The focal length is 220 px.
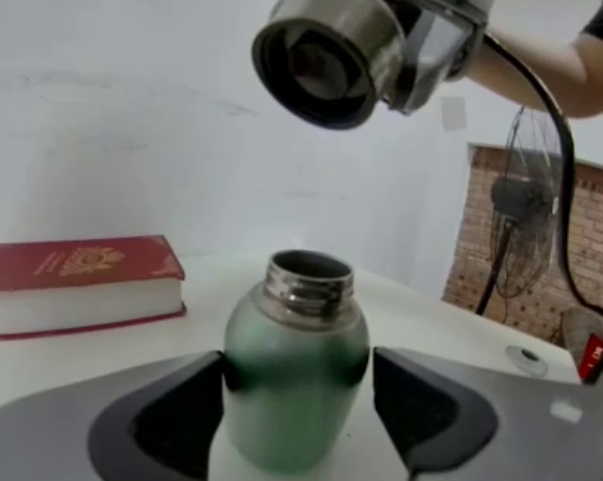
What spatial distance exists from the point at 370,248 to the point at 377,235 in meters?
0.067

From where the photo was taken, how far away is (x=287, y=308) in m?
0.095

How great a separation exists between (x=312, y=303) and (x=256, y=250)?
43.4 centimetres

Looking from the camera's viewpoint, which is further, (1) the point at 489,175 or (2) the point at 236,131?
(1) the point at 489,175

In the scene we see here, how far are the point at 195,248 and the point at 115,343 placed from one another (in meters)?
0.264

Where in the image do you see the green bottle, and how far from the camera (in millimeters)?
(296, 367), 90 millimeters

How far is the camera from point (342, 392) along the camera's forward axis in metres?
0.098

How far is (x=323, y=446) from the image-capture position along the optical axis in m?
0.106

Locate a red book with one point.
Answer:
(61, 281)

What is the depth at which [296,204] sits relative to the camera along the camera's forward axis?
1.842 ft

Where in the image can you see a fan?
(514, 198)

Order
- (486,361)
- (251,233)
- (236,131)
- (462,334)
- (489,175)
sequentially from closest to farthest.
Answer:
(486,361) < (462,334) < (236,131) < (251,233) < (489,175)

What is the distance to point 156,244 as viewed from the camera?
29.6cm

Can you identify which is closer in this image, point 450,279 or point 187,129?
point 187,129

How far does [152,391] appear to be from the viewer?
0.058 m

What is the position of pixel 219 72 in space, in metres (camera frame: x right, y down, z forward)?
(-0.149, -0.313, 0.343)

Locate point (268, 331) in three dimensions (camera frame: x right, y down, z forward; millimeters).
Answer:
(-14, 40, 93)

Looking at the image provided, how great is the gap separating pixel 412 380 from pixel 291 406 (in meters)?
0.058

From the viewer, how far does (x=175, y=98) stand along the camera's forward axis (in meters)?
0.311

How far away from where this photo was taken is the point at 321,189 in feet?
2.002
